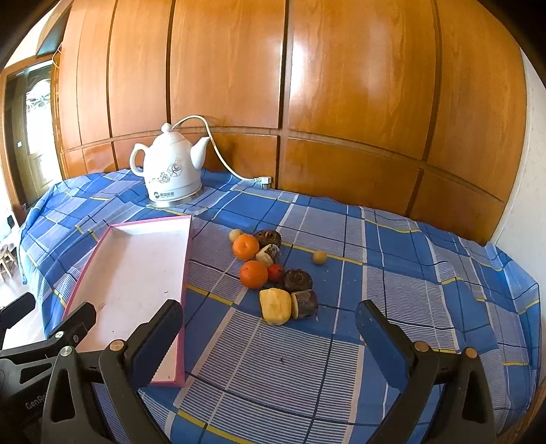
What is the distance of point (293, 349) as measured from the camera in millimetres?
218

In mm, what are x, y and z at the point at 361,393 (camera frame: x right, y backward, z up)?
(103, -167, -170)

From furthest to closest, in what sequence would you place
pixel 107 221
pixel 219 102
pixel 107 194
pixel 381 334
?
pixel 107 194, pixel 219 102, pixel 107 221, pixel 381 334

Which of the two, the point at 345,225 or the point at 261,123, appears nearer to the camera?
the point at 345,225

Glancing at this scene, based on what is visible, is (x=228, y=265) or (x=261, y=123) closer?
(x=228, y=265)

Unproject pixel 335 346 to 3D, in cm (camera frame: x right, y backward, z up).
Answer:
(8.1, -22.2, -13.1)

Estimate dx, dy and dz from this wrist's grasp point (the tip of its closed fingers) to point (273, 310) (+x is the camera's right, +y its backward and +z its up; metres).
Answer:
(0.005, -0.111, -0.049)

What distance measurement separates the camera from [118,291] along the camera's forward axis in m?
0.253

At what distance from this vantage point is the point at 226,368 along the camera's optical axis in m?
0.192

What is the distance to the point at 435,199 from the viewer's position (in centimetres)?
44.4

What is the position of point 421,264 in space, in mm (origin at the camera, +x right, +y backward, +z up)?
(314, -345, -53)

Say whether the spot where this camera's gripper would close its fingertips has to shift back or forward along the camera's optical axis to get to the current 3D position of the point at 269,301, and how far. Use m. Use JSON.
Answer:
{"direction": "forward", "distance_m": 0.117}

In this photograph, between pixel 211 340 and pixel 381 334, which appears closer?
pixel 381 334

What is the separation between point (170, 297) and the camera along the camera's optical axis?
0.257 m

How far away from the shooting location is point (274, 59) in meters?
0.380

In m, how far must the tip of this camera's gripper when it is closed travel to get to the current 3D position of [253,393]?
0.129

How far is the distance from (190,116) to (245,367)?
0.648 m

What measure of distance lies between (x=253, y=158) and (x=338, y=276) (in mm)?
405

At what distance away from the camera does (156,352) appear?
2.85 inches

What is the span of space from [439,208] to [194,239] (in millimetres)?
637

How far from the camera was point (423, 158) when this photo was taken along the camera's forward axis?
1.326 ft

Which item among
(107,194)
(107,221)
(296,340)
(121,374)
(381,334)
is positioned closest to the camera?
(121,374)

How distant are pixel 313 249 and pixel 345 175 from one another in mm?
259

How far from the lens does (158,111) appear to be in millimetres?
546

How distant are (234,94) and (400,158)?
467 millimetres

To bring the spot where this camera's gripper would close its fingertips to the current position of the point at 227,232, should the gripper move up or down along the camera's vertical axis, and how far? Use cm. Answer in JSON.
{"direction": "up", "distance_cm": 4.9}

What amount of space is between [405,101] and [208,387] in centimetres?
64.3
